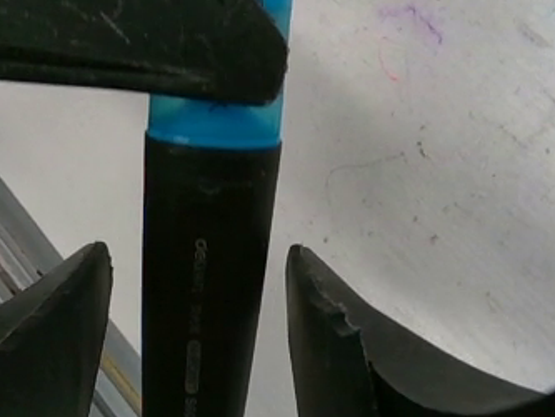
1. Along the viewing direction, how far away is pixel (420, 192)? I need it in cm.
24.8
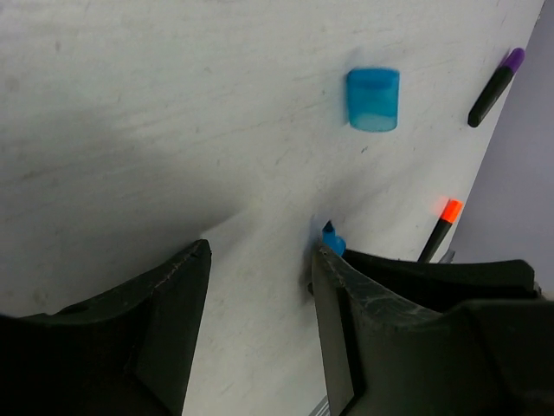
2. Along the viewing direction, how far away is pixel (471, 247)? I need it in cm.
68.4
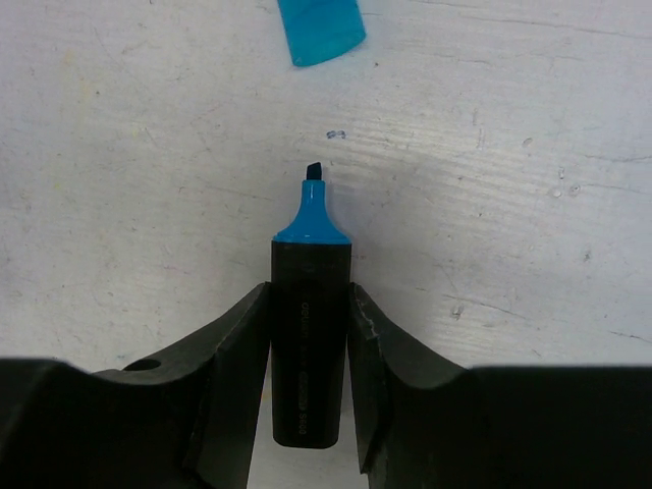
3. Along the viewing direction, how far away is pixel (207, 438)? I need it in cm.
7.2
